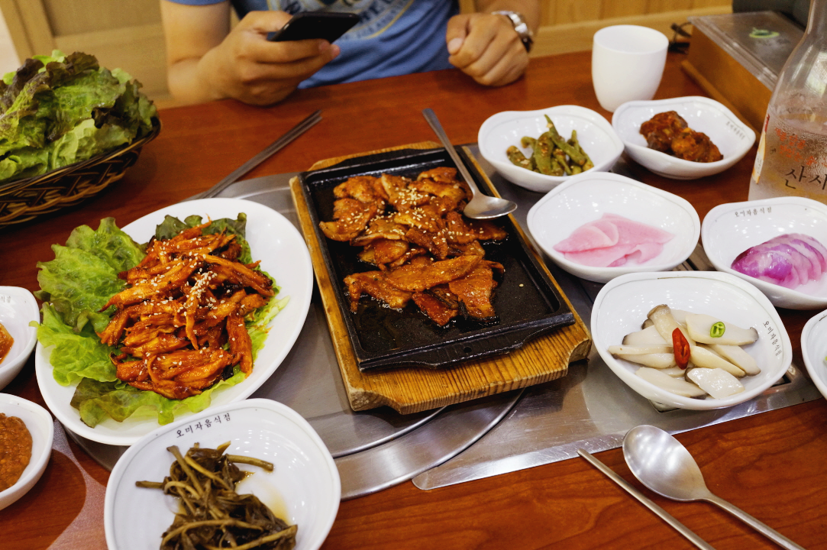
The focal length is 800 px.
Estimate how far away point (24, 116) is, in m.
0.70
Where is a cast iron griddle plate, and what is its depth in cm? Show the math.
Location: (410, 325)
Edges: (298, 176), (524, 342)
Size in pixels = √((524 - 298)² + (342 - 176)²) = 280 px
Physical size ≈ 21.3 cm
Distance = focal length · physical size / size in pixels = 800 · 21.3 / 280 = 60.9 cm
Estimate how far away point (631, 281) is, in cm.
60.8
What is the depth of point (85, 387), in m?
0.56
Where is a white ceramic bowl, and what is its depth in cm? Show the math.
Location: (692, 298)
Edges: (593, 308), (791, 346)
Size in pixels = √((791 - 593)² + (346 - 308)²) = 202 px
Physical size ≈ 15.1 cm
Distance = focal length · physical size / size in pixels = 800 · 15.1 / 202 = 59.8 cm
